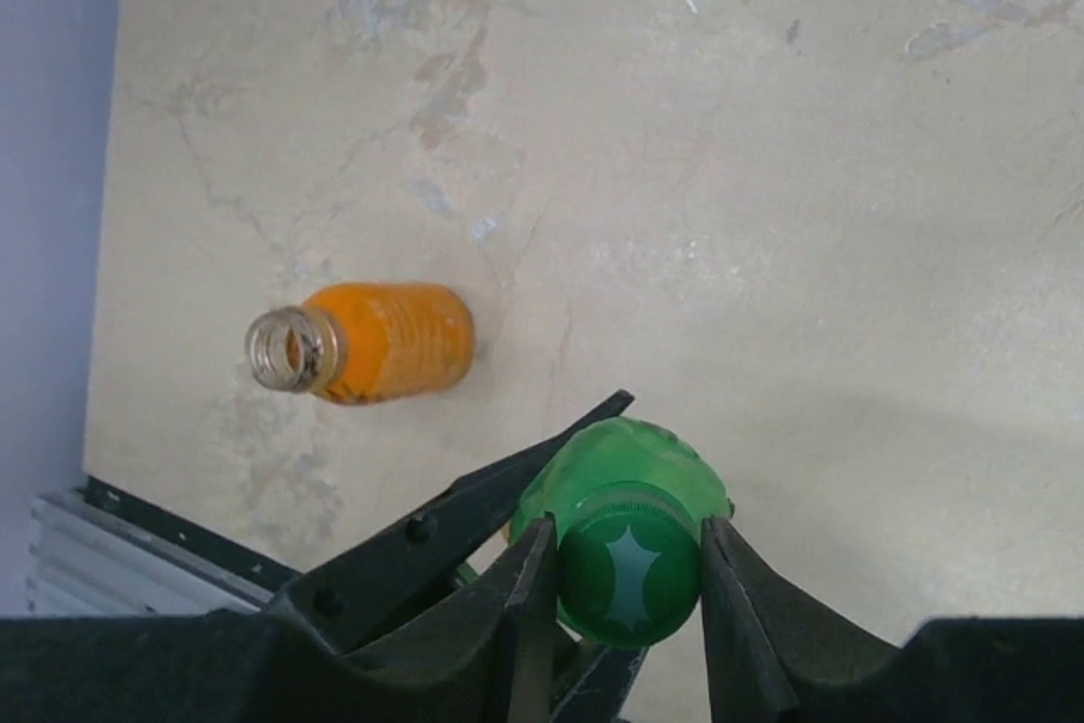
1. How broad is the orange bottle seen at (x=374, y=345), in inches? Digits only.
2
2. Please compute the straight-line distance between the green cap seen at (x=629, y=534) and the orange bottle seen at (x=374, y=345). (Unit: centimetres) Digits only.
25
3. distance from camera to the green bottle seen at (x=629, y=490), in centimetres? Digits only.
14
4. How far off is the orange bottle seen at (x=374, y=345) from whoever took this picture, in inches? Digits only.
14
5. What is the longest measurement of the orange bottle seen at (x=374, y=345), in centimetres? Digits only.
12
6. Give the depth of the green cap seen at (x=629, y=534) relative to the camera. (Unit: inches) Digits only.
5
